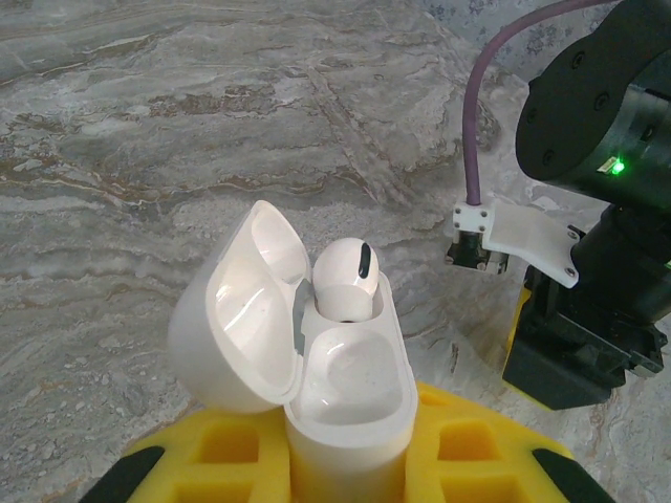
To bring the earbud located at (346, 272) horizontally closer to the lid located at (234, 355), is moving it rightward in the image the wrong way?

Yes.

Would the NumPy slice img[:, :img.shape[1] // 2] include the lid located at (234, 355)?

Yes.

